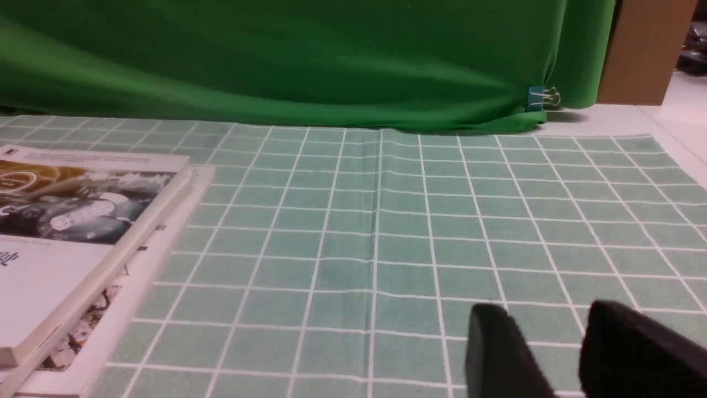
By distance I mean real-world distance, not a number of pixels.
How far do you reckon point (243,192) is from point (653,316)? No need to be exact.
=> Approximately 35 cm
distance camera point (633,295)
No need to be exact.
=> Approximately 37 cm
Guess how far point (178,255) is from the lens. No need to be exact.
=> Approximately 39 cm
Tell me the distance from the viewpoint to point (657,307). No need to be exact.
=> Approximately 36 cm
